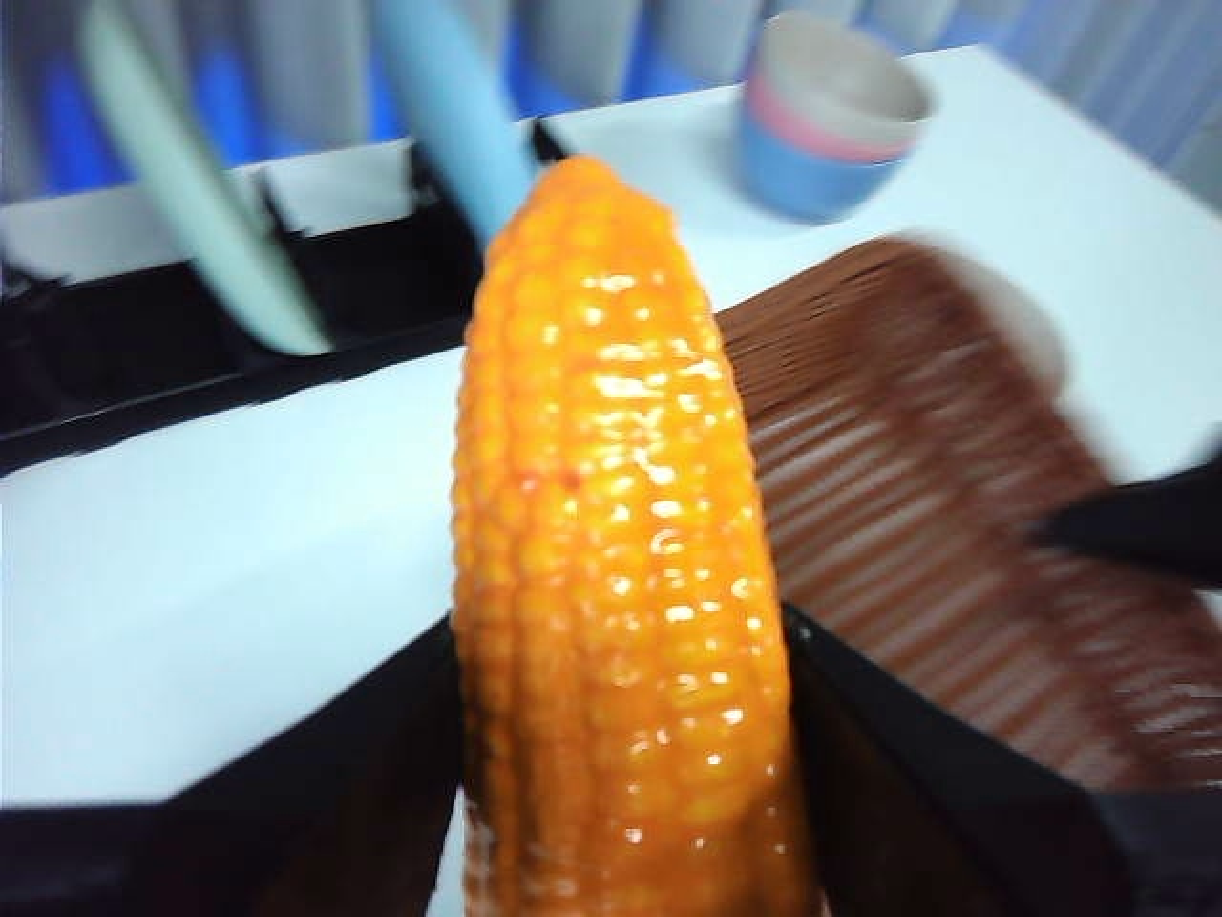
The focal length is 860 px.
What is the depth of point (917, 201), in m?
0.77
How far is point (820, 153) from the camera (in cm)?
64.1
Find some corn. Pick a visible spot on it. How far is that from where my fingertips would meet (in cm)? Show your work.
Where the fingertips would meet: at (632, 668), depth ≈ 12.3 cm
Corn: at (631, 778), depth ≈ 9.5 cm
Forward = object depth - fingertip depth = 9.5 - 12.3 = -2.8 cm
Right of the fingertips ≈ 0.0 cm
Down from the fingertips ≈ 0.5 cm
Straight-line distance = √(forward² + right² + down²) = √((-2.8)² + 0.0² + 0.5²) = 2.8 cm
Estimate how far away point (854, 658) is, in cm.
11.0
